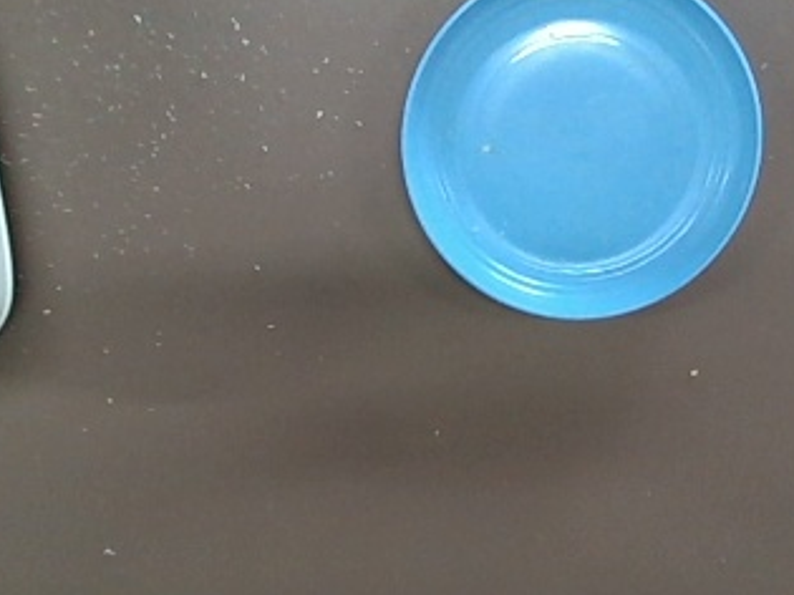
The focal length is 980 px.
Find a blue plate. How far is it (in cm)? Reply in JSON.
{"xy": [581, 112], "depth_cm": 55.0}
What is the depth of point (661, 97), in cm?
54.8
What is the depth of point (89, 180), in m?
0.558
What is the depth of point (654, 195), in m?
0.561
